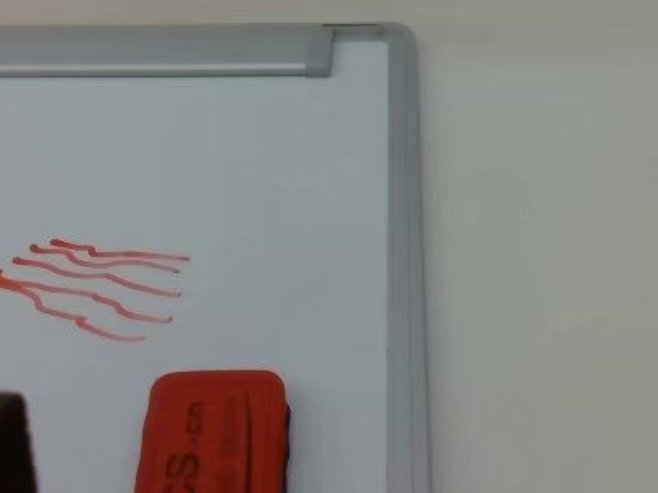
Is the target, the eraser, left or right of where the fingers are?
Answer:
Left
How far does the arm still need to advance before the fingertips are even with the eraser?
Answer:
~7.9 in
